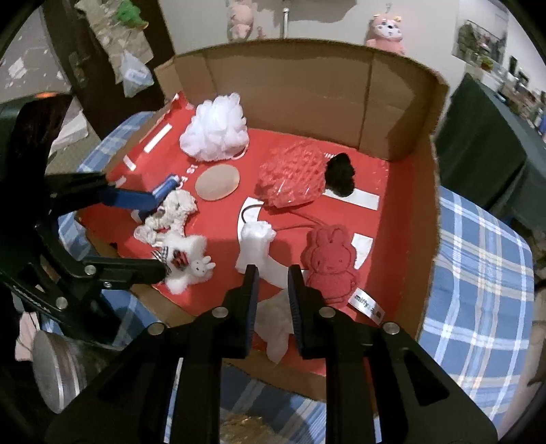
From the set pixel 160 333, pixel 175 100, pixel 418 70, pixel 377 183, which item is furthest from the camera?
pixel 175 100

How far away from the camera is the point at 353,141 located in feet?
0.79

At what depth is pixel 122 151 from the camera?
22.9 cm

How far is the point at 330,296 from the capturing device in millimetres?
144

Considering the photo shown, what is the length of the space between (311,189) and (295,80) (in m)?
0.13

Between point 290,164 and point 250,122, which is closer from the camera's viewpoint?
point 290,164

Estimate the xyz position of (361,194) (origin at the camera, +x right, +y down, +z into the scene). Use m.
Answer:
(0.100, -0.025, 0.217)

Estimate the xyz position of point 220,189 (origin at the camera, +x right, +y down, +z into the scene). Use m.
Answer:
(-0.058, -0.032, 0.234)

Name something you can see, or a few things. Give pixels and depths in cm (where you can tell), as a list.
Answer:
- red rabbit-shaped toy (328, 263): 15.2 cm
- blue checked cloth (477, 273)
- red pouch (292, 179): 17.9 cm

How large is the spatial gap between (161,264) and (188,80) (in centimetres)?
28.8

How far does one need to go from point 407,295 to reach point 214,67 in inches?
12.88

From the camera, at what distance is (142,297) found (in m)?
0.15

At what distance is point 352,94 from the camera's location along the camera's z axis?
189 millimetres

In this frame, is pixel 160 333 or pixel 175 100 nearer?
pixel 160 333

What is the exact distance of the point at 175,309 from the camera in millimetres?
158

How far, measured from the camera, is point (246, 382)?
0.441ft

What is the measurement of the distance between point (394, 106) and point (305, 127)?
12.1cm

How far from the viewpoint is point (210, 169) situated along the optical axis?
9.85 inches
